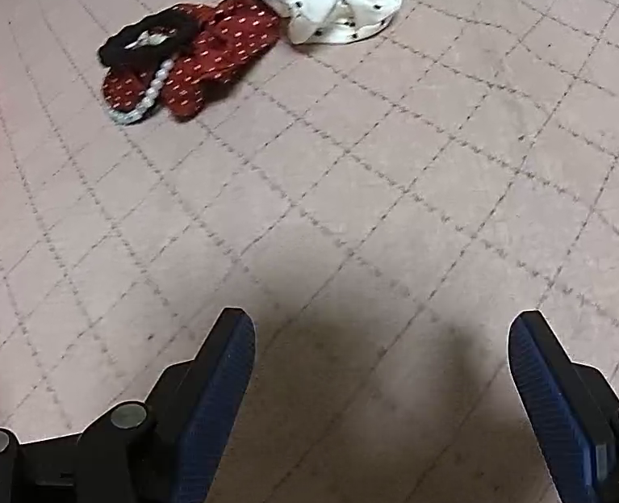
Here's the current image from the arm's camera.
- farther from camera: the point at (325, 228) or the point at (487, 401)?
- That's the point at (325, 228).
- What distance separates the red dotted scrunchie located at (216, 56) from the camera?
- 221 millimeters from the camera.
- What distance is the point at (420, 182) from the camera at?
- Somewhere near 191 millimeters.
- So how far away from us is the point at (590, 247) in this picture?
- Maybe 157 millimeters.
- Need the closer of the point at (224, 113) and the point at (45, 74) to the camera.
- The point at (224, 113) sits closer.
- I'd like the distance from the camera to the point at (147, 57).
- 232 millimeters from the camera.
